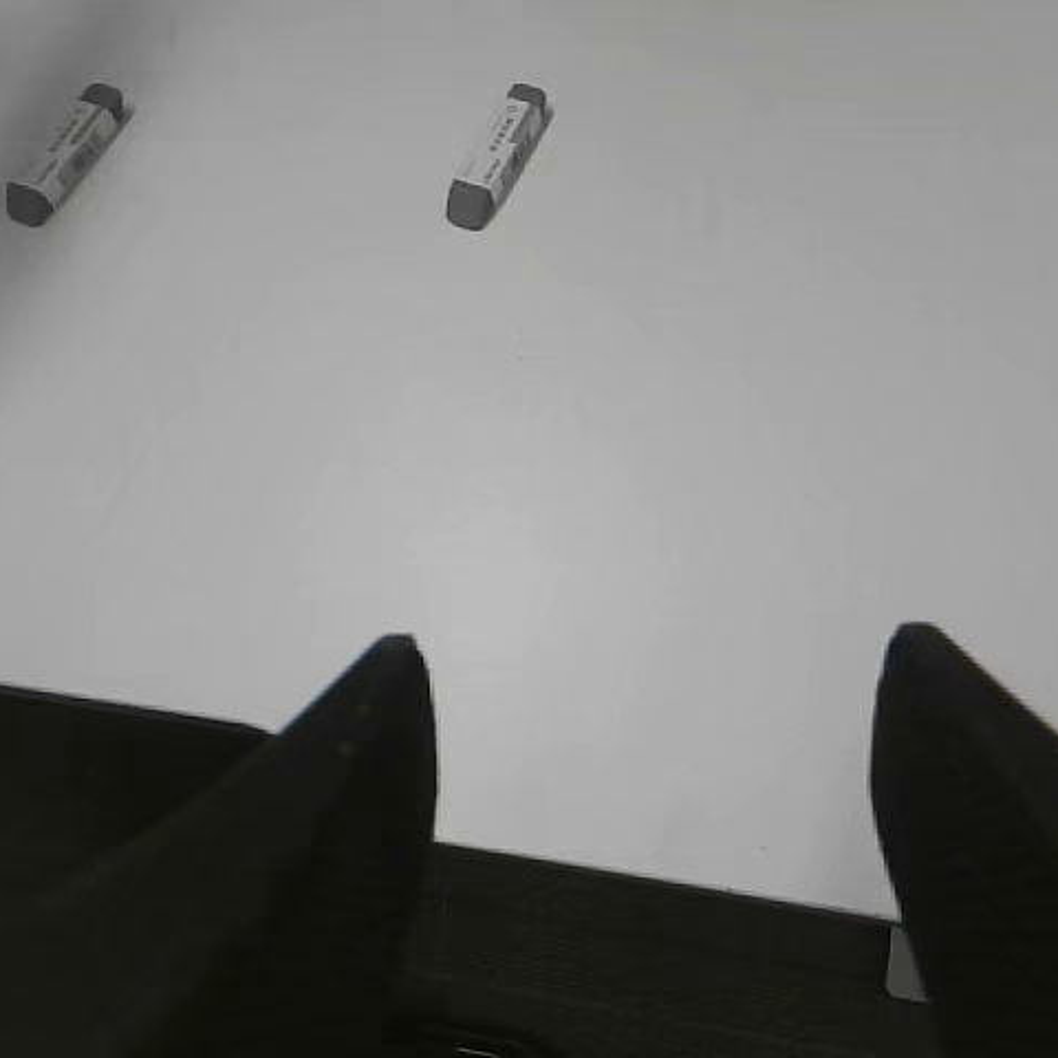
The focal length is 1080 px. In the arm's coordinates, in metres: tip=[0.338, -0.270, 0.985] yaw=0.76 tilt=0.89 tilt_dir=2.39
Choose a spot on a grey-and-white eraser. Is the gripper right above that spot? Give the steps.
Grey-and-white eraser: at (483, 181)
Where the gripper would land: (700, 905)
Gap right in the picture ≈ -0.072 m
Gap up in the picture ≈ 0.254 m
Picture right, in the arm's axes = (cos(yaw), sin(yaw)) = (cos(0.76), sin(0.76)) = (0.725, 0.689)
Picture up, in the arm's axes = (-sin(yaw), cos(yaw)) = (-0.689, 0.725)
Move = gap right × picture right + gap up × picture up = -0.072 × (0.725, 0.689) + 0.254 × (-0.689, 0.725) = (-0.227, 0.135) m
Goal = tip + move = (0.338, -0.270) + (-0.227, 0.135) = (0.111, -0.135) m
Distance to move = √((-0.227)² + 0.135²) = 0.264 m
Lined up (within 0.02 m)? 0.264 ≥ 0.02, so no
